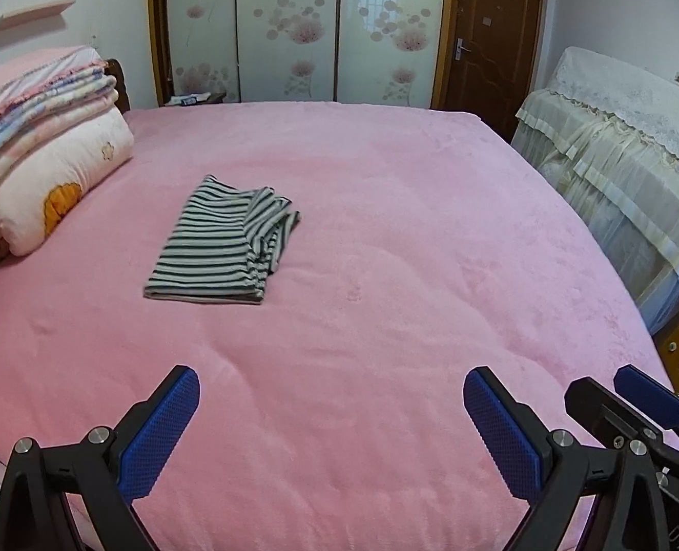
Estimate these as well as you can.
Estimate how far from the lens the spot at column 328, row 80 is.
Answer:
182.7 cm.
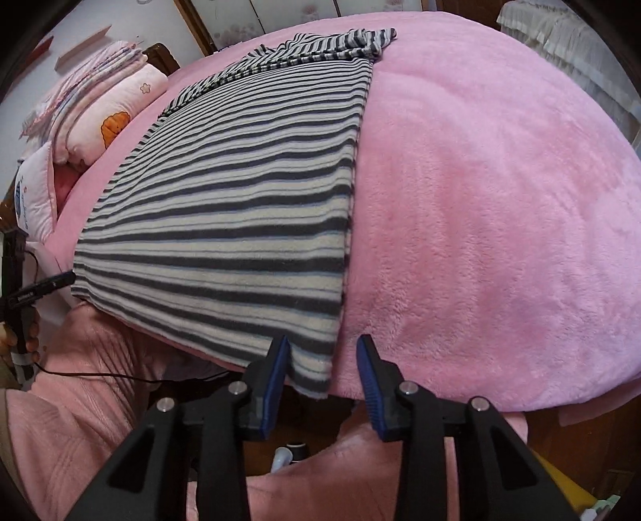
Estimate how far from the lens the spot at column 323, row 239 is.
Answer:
11.6 cm.
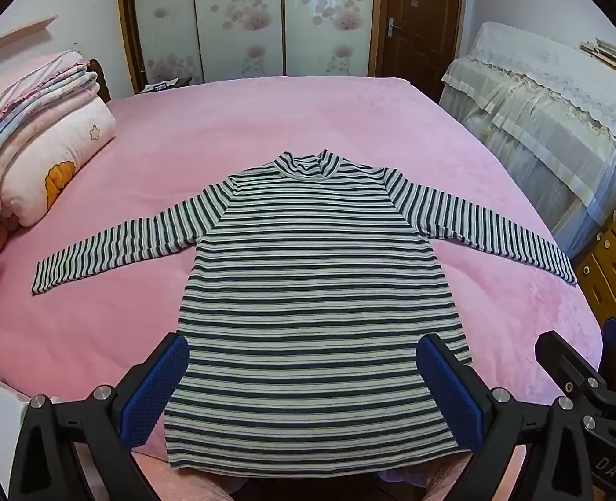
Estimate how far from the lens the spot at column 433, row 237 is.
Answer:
46.7 cm.
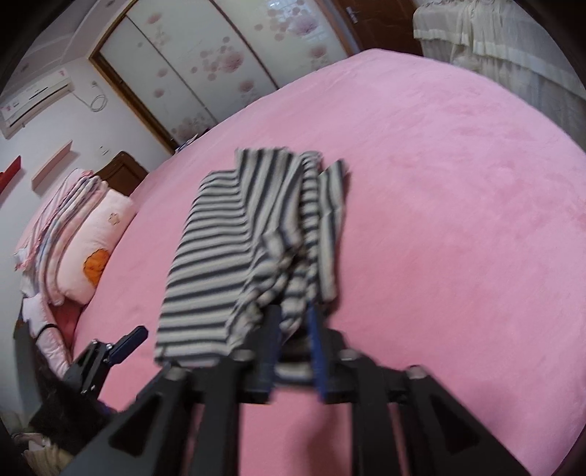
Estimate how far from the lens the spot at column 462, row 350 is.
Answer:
9.7 cm.
